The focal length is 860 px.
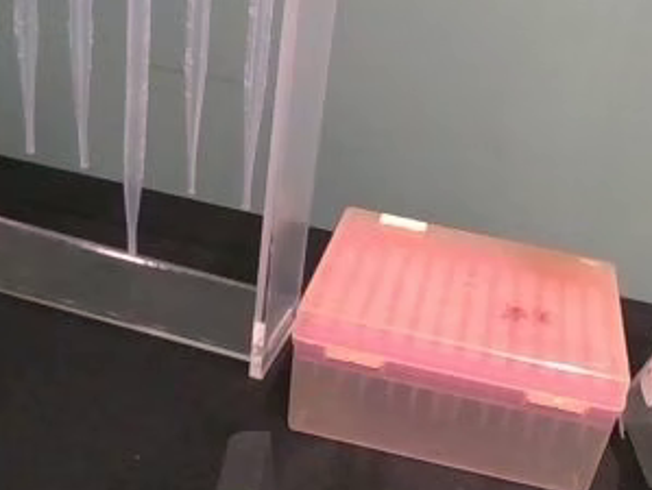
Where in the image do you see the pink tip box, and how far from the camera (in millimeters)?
[461, 345], 295 millimeters

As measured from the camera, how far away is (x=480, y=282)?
0.33m

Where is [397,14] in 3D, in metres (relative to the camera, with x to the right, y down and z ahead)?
(0.060, -0.190, 0.693)

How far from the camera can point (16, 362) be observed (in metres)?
0.34

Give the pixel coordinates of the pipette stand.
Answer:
(110,14)

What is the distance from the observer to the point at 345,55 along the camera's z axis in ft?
2.37

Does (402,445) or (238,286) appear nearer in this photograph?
(402,445)

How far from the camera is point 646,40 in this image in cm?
66.0

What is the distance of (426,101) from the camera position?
0.73 m

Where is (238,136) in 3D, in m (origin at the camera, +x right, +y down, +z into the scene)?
(-0.078, -0.099, 0.778)

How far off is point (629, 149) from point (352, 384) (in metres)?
0.49

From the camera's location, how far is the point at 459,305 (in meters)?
0.32

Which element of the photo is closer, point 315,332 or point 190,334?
point 315,332

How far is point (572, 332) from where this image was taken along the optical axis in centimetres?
31.0

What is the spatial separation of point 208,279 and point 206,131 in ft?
1.38

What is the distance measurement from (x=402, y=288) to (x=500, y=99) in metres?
0.43

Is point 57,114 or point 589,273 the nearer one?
point 589,273

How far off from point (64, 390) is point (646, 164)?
55.1cm

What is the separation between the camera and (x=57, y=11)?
754mm
